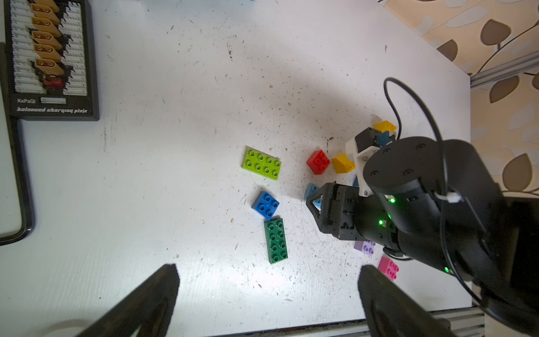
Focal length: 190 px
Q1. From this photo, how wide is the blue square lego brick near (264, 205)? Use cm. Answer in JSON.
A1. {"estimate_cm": 3.6}

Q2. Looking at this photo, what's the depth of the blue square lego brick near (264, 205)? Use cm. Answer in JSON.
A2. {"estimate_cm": 29.8}

